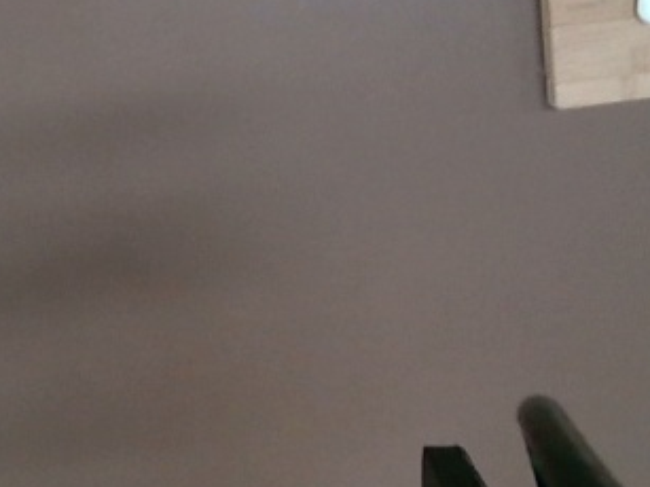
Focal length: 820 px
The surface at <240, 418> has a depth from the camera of 61.2 cm.
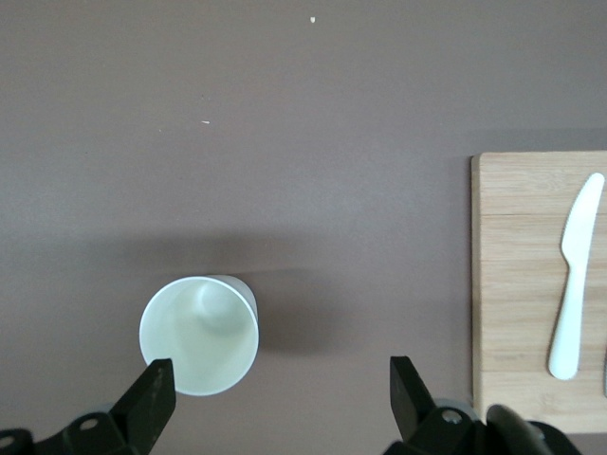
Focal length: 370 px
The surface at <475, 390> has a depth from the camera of 31.3 cm.
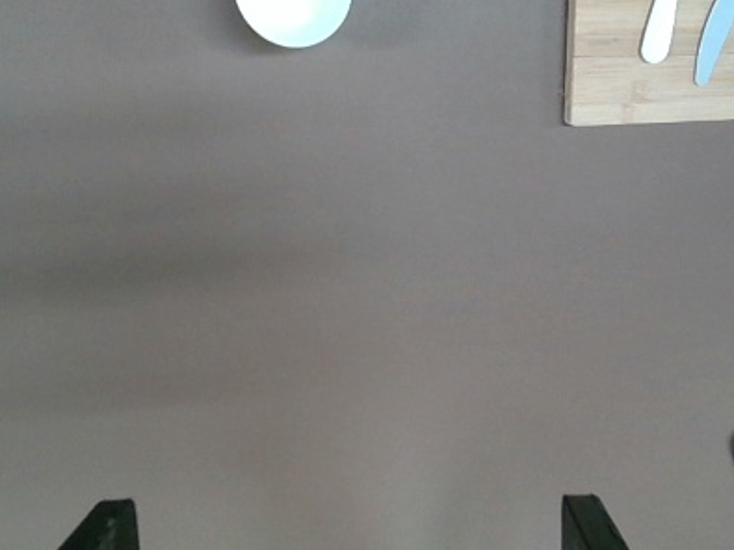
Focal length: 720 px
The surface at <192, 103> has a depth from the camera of 55.2 cm.
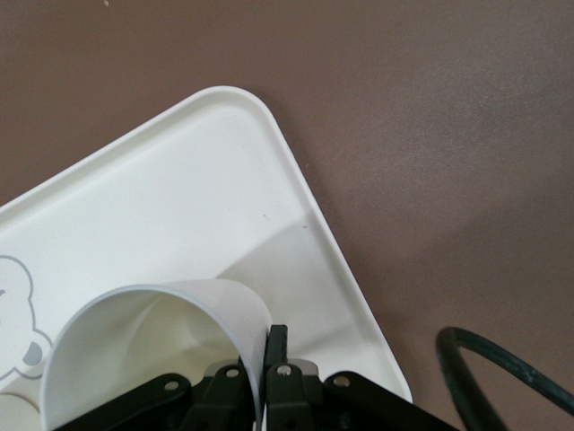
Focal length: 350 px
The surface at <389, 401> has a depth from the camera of 9.9 cm.
